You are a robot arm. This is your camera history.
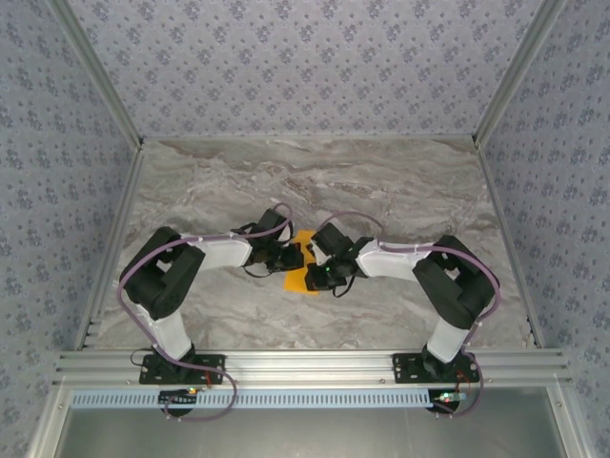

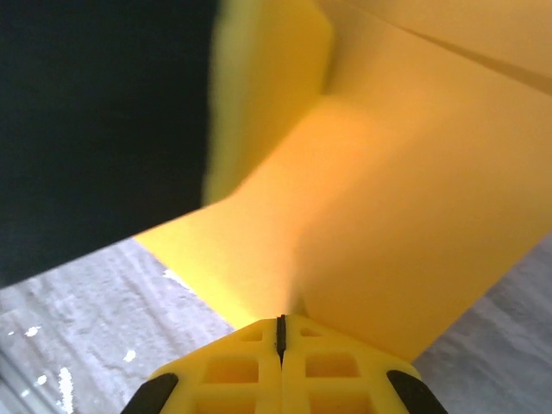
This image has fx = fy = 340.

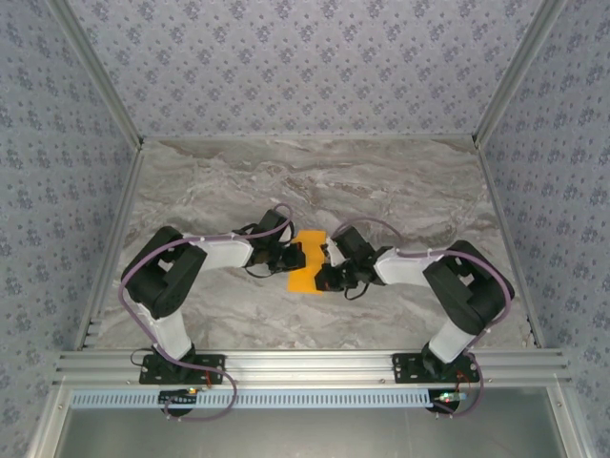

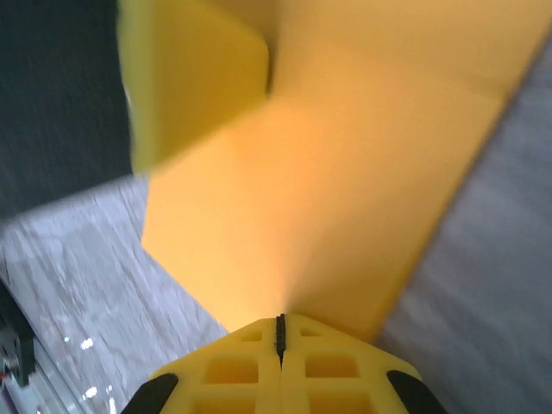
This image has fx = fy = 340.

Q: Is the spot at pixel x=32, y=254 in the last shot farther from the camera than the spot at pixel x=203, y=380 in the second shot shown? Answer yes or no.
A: Yes.
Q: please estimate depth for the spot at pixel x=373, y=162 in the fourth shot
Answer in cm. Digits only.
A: 7.2
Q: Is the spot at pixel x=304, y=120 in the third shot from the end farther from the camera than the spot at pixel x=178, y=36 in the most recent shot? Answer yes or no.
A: Yes.
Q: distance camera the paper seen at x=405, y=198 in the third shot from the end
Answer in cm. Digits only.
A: 7.1
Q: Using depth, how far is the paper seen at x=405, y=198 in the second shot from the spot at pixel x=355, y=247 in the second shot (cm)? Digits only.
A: 1.6
